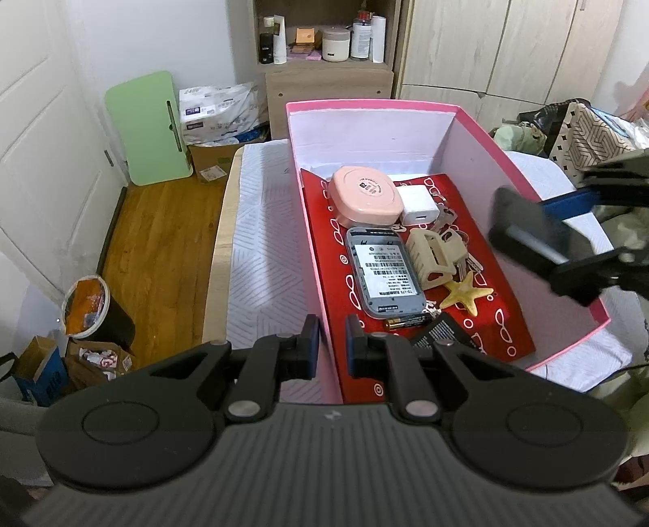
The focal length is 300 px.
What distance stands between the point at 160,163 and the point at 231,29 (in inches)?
29.50

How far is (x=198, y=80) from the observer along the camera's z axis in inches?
44.44

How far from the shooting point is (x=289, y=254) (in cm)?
30.6

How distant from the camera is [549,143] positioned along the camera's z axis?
85.7cm

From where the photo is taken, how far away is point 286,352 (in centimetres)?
9.7

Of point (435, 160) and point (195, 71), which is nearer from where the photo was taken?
point (435, 160)

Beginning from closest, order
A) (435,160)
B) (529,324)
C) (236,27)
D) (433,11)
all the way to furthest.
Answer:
(529,324), (435,160), (433,11), (236,27)

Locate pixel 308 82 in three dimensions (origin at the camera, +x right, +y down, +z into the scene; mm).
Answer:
(-74, -585, 922)

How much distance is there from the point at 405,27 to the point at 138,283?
1366 millimetres

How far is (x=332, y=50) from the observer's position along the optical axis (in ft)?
2.927

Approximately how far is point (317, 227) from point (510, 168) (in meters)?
0.204

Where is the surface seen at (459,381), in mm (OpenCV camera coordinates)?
(32, 31, 65)

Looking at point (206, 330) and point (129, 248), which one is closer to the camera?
point (206, 330)

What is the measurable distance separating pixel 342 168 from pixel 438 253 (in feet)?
0.450

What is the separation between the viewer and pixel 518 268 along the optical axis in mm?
262

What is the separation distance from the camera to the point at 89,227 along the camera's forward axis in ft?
3.285

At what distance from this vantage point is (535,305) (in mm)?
237

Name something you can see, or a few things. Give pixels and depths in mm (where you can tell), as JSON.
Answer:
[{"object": "starfish", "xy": [466, 292], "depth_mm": 268}, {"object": "green board", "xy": [150, 130], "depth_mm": 1179}, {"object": "beige hair clip", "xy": [432, 257], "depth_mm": 271}, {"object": "white charger", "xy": [417, 204], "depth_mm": 326}, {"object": "pink box", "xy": [302, 210]}, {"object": "pink round case", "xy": [363, 197], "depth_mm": 308}]
